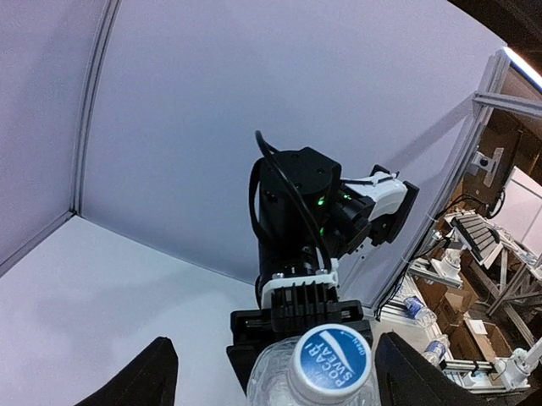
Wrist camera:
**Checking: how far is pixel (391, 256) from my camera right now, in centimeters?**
roughly 84.0 cm

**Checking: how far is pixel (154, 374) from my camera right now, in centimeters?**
roughly 7.7 cm

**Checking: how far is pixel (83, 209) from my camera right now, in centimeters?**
roughly 82.4 cm

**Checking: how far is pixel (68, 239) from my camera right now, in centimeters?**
roughly 68.0 cm

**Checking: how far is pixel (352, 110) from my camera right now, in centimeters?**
roughly 69.2 cm

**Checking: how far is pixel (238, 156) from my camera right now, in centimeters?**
roughly 74.7 cm

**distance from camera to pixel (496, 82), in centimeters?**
roughly 61.7 cm

